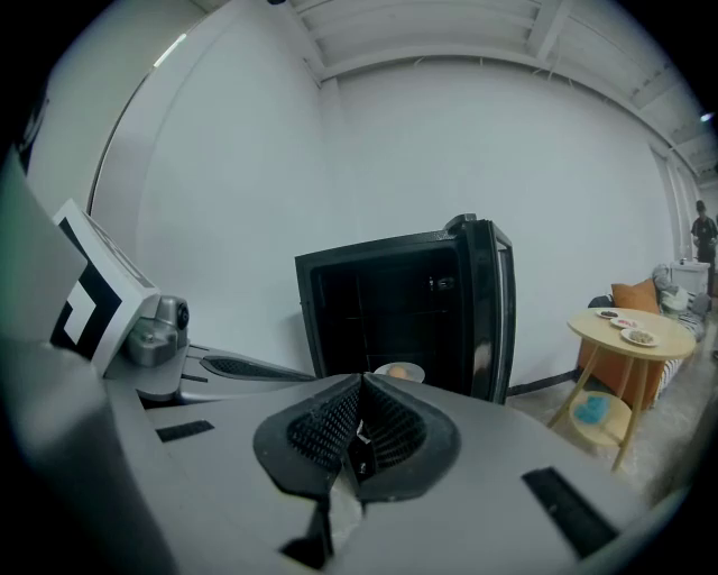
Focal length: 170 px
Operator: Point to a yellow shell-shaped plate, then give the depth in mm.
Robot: not in the image
Operator: Please compute the straight-line distance between the plate at (x=416, y=373) and the spot at (x=482, y=315).
Robot: 303 millimeters
Operator: Does the spot at (x=386, y=318) fall at a range of less than 270 millimeters from the camera? (yes/no)
Robot: no
